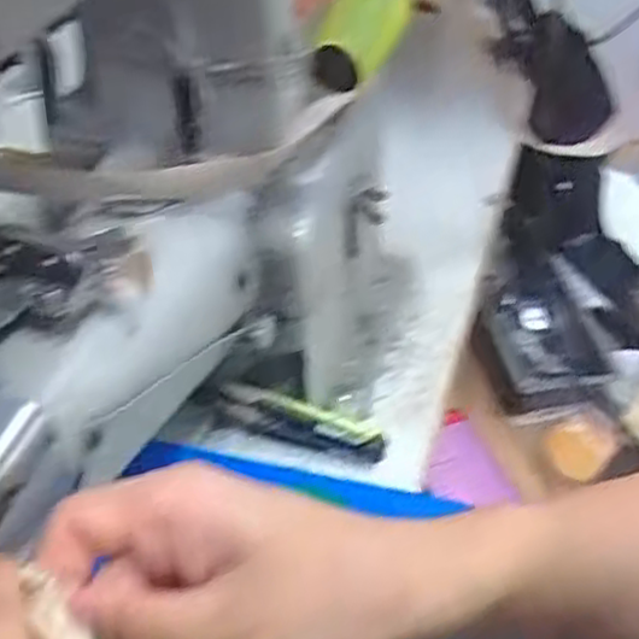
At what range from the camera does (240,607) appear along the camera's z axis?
25.9 cm

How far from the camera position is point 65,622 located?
0.230 meters

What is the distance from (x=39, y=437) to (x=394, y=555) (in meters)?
0.142

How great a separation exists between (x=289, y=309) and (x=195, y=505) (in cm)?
21.4

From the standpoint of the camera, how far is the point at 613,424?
2.758 feet

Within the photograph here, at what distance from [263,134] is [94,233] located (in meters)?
0.101

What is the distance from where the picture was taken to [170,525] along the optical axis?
0.899ft

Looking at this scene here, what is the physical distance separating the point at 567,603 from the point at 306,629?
116mm

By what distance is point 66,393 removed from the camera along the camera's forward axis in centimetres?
35.4

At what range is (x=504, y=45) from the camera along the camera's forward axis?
34.78 inches

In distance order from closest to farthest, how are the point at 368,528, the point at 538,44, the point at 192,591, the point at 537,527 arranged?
the point at 192,591, the point at 368,528, the point at 537,527, the point at 538,44

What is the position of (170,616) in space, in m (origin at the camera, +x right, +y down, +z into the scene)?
(-0.045, 0.089, 0.259)

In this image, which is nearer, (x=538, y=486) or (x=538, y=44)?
(x=538, y=486)

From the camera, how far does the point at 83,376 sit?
0.366m

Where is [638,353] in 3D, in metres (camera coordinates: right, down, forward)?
(0.337, 0.036, 0.923)

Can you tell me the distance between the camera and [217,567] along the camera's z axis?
27.1cm

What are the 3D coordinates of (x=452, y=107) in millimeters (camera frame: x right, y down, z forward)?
(136, -216, 888)

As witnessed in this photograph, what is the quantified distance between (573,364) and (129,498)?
0.721 metres

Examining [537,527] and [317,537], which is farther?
[537,527]

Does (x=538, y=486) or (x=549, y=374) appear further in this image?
(x=549, y=374)

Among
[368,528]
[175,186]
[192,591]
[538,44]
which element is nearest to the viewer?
[192,591]

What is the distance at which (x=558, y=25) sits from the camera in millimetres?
913

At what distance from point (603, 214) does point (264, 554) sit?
2.881 ft
